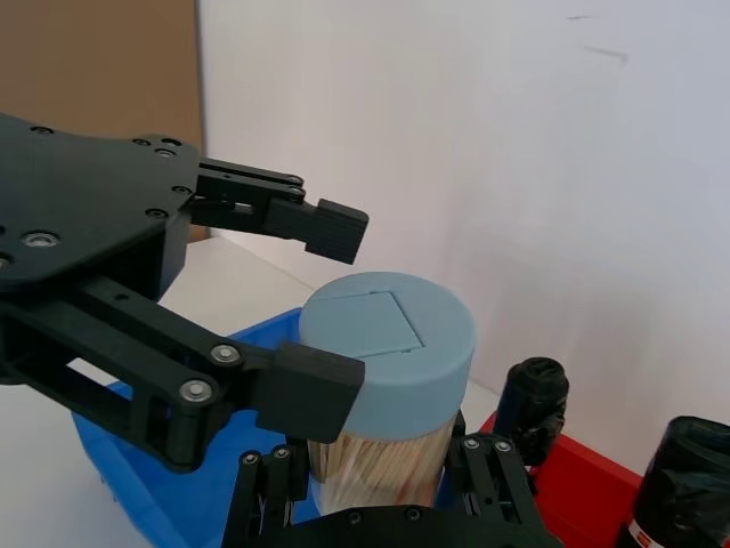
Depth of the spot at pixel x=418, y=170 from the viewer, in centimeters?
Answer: 49.8
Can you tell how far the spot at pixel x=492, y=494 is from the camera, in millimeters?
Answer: 120
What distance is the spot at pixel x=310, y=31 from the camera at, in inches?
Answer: 21.3
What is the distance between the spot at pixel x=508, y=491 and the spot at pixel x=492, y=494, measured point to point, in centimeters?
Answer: 0.6
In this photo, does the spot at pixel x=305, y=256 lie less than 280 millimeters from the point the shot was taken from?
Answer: No
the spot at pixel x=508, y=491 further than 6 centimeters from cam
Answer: Yes
